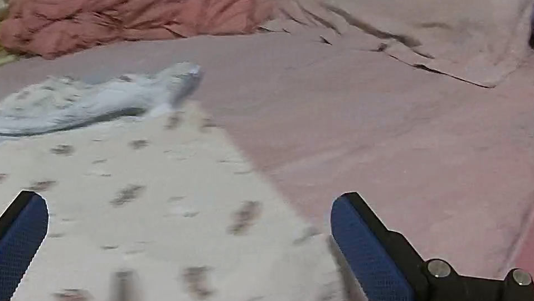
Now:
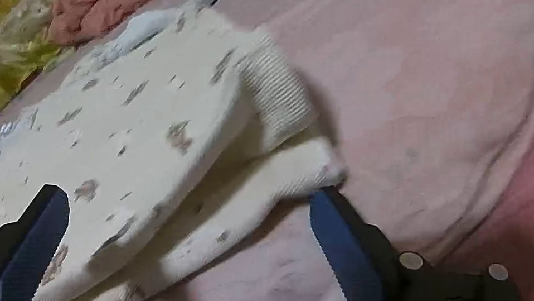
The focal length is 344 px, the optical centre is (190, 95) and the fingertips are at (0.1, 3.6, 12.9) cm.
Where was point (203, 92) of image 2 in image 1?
[221, 238]
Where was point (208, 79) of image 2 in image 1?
[225, 223]
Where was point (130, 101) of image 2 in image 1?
[123, 204]
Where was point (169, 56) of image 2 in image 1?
[169, 165]
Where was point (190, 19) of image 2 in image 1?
[189, 124]
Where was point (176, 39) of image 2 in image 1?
[172, 142]
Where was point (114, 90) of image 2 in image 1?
[97, 176]
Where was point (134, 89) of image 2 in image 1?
[125, 188]
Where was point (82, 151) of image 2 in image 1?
[64, 247]
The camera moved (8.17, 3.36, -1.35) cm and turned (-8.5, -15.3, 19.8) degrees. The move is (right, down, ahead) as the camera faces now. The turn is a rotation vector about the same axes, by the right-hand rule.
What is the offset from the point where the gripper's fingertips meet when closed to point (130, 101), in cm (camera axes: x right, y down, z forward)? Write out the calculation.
In image 1: (123, 204)
Lens distortion: small
Corrected for the turn = (123, 204) rotated by (8.5, 15.3, -19.8) degrees = (245, 150)
Shift in x = 245 − 130 = 115 px
Pixels from centre = 245 − 190 = 55 px
Depth = (focal length × move right − pixels from centre × move ahead) ÷ shift = (344 × 8.17 − 55 × (-1.35)) ÷ 115 = (2810.48 − (-74.25)) ÷ 115 = 2884.73 ÷ 115 = 25.1 cm
Right of the camera = (x − centre x) × depth ÷ focal length = (130 − 190) × 25.1 ÷ 344 = -4.4 cm
Down from the camera = (y − centre y) × depth ÷ focal length = (101 − 95) × 25.1 ÷ 344 = 0.4 cm
Offset = (right, down, depth) − fingertips = (-4.4, 0.4, 25.1) − (0.1, 3.6, 12.9) = (-4.5, -3.2, 12.2) cm
Would the fingertips close on that exact spot? no
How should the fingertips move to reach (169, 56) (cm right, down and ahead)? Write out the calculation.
In image 1: (169, 165)
Lens distortion: small
Corrected for the turn = (169, 165) rotated by (8.5, 15.3, -19.8) degrees = (276, 102)
Shift in x = 276 − 169 = 107 px
Pixels from centre = 276 − 190 = 86 px
Depth = (focal length × move right − pixels from centre × move ahead) ÷ shift = (344 × 8.17 − 86 × (-1.35)) ÷ 107 = (2810.48 − (-116.1)) ÷ 107 = 2926.58 ÷ 107 = 27.4 cm
Right of the camera = (x − centre x) × depth ÷ focal length = (169 − 190) × 27.4 ÷ 344 = -1.7 cm
Down from the camera = (y − centre y) × depth ÷ focal length = (56 − 95) × 27.4 ÷ 344 = -3.1 cm
Offset = (right, down, depth) − fingertips = (-1.7, -3.1, 27.4) − (0.1, 3.6, 12.9) = (-1.8, -6.7, 14.5) cm
Would the fingertips close on that exact spot? no
